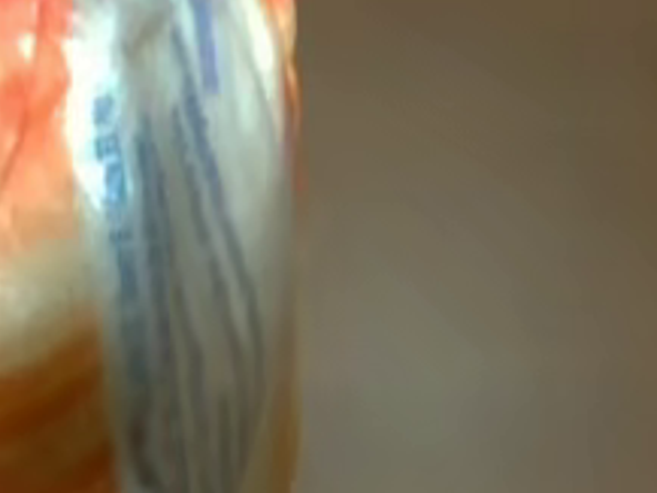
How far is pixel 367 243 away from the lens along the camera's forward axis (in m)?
0.42

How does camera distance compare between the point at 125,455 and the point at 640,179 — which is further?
the point at 640,179

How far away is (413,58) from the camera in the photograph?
43.9 centimetres

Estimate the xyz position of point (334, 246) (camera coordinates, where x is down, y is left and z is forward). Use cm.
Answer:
(0.1, -0.1, 41.6)

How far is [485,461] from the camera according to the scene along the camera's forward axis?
0.40 metres

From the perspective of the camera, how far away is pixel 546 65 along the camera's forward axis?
0.44m

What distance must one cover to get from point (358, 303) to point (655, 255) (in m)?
0.12

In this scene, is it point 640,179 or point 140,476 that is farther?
point 640,179

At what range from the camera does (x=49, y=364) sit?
0.226ft

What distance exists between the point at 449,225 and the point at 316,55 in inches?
3.65

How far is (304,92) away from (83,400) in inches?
14.57

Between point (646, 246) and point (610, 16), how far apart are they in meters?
0.10

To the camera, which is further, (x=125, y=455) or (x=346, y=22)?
(x=346, y=22)

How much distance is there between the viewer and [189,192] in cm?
7.4

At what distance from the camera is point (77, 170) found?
6.7 centimetres

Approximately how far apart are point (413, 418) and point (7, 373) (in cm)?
34.3

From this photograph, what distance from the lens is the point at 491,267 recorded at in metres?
0.42

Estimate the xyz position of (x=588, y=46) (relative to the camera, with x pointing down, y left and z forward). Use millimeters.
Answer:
(-82, -106, 444)

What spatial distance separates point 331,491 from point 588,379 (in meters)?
0.11

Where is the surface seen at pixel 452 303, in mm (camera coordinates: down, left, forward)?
(24, -49, 414)

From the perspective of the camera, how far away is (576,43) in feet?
1.46
